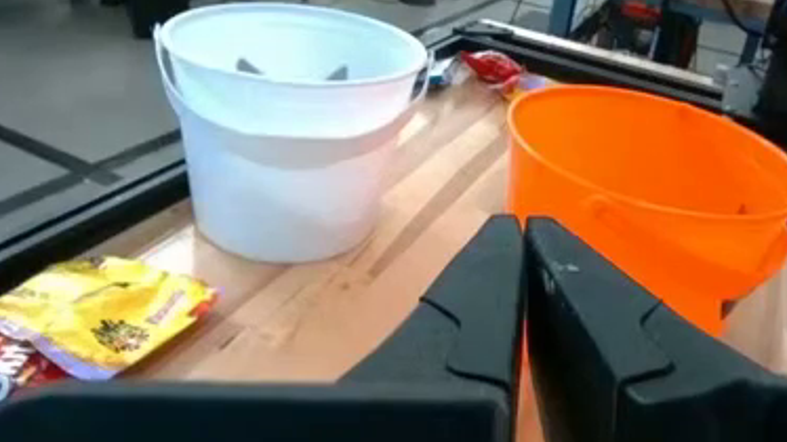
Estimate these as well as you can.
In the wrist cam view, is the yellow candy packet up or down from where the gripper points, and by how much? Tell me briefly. A correction of 5.0 inches down.
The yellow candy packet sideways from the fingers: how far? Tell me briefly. About 7.0 inches left, I think.
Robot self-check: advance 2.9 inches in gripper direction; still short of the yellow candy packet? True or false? True
